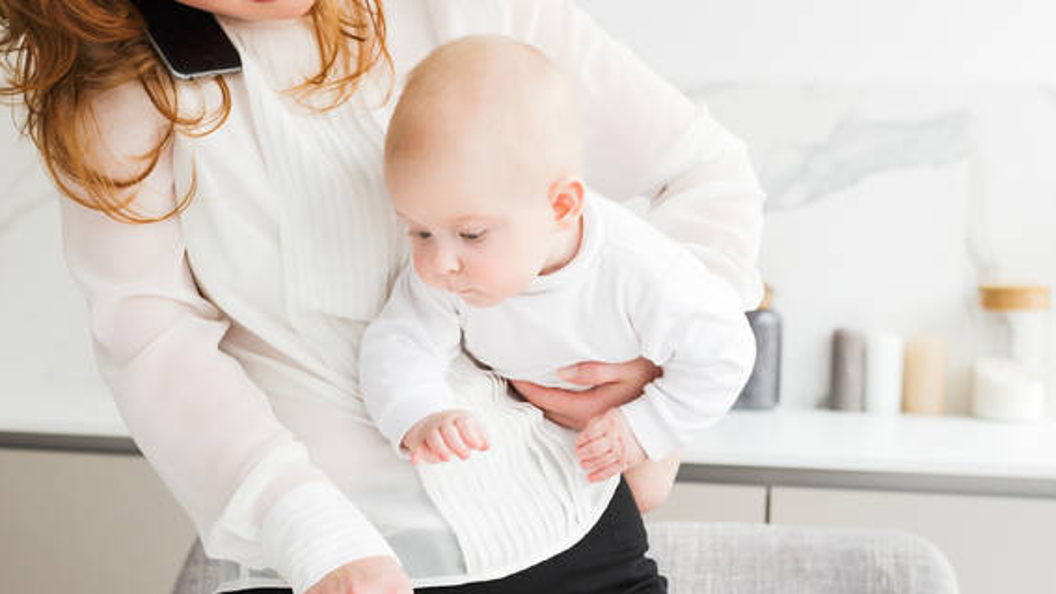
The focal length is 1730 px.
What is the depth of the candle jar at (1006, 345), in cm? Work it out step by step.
Edges: (1014, 283), (1007, 424)
Actual size ≈ 25.8 cm
Apparent size = sqrt((1014 - 1007)^2 + (424 - 283)^2) = 141 px
Depth = focal length * actual size / apparent size = 1730 * 25.8 / 141 = 316.6 cm
